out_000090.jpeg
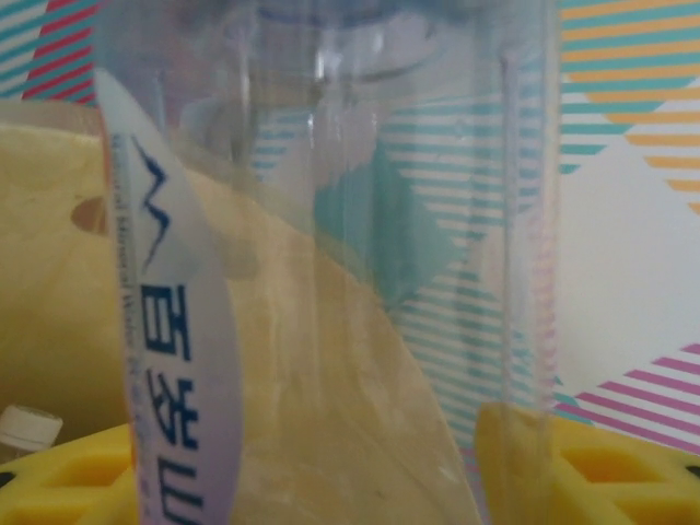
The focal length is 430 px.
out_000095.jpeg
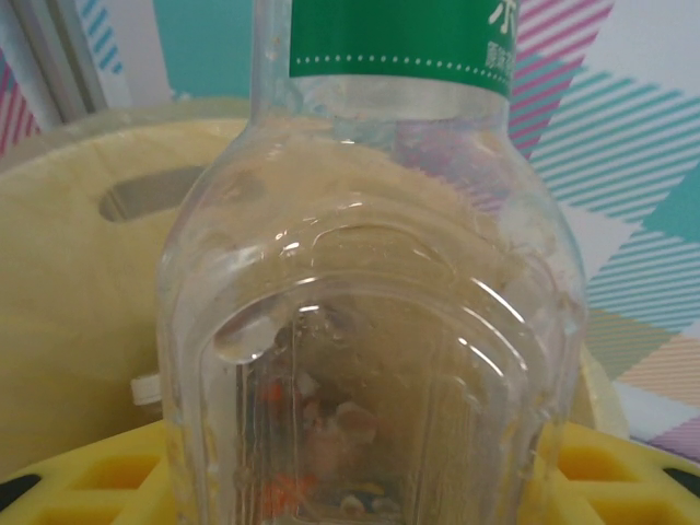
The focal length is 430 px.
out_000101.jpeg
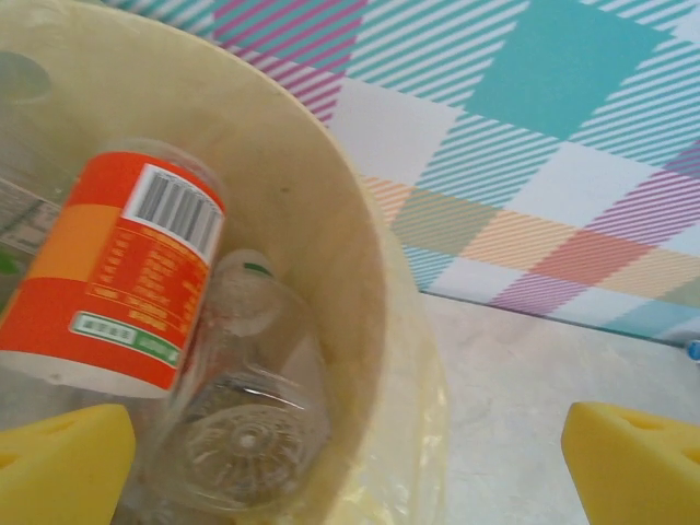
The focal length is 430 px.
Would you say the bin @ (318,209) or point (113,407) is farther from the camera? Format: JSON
{"value": "bin @ (318,209)"}
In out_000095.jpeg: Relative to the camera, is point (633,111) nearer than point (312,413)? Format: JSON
{"value": false}
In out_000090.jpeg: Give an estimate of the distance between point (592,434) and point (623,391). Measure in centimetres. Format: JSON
{"value_cm": 15.3}
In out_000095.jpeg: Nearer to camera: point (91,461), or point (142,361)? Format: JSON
{"value": "point (91,461)"}
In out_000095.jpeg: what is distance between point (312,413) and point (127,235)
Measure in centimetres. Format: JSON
{"value_cm": 22.6}
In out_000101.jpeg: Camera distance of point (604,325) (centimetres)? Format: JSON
{"value_cm": 58.4}
